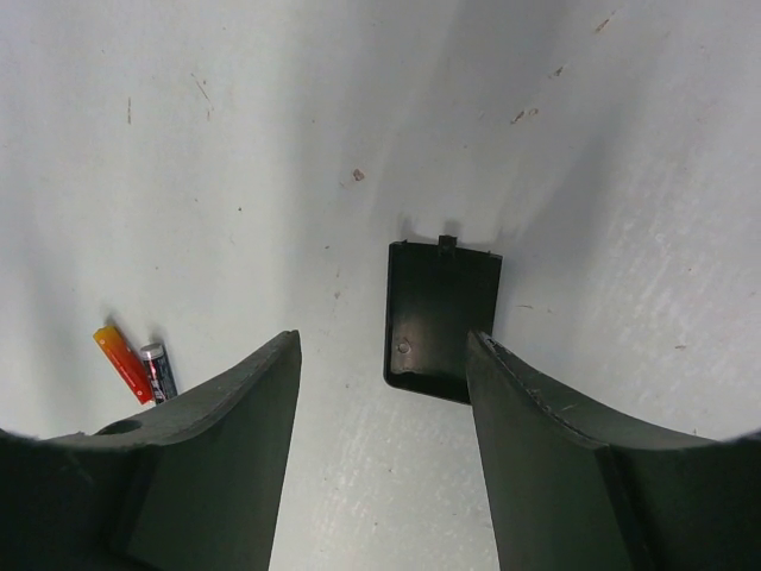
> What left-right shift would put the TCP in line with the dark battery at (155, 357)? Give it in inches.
left by 4
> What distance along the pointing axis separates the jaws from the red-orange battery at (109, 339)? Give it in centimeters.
4
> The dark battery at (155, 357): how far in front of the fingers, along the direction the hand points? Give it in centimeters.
3
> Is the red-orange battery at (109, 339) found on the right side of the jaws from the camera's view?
No
